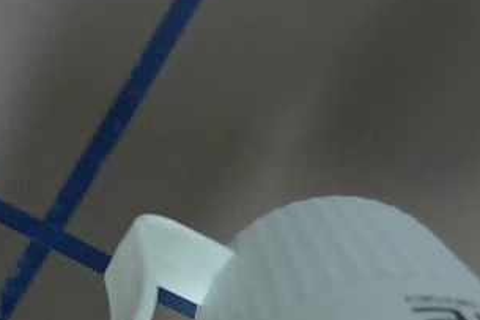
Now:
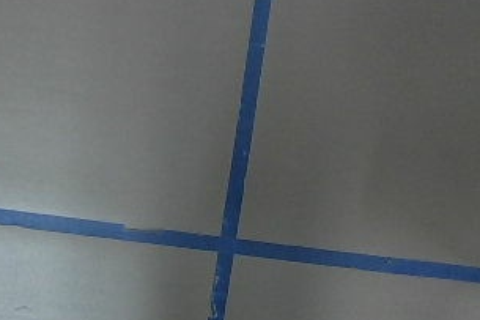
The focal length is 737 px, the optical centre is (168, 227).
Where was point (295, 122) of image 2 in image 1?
[196, 119]
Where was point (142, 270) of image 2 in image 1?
out of view
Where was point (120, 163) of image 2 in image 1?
out of view
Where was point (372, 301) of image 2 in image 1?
out of view
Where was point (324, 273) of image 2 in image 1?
hidden
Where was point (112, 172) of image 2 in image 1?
out of view
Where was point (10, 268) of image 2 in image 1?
out of view
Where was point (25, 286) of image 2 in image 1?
out of view
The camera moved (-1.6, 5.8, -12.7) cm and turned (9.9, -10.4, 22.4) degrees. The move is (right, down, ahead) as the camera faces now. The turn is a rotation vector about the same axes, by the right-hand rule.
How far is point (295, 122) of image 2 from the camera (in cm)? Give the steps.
Same point in image 1: (196, 119)
Lens distortion: small
Corrected for the turn = (196, 119) rotated by (-9.9, 10.4, -22.4) degrees = (309, 215)
Shift in y = 215 − 122 = 93 px
Pixels from centre = 215 − 227 = -12 px
Depth = (focal length × move down − pixels from centre × move ahead) / shift = (737 × 5.8 − (-12) × (-12.7)) / 93 = (4274.6 − 152.4) / 93 = 4122.2 / 93 = 44.3 cm
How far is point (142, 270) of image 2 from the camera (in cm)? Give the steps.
Same point in image 1: out of view, so can't triangulate
Depth by eye ≈ 45.5 cm
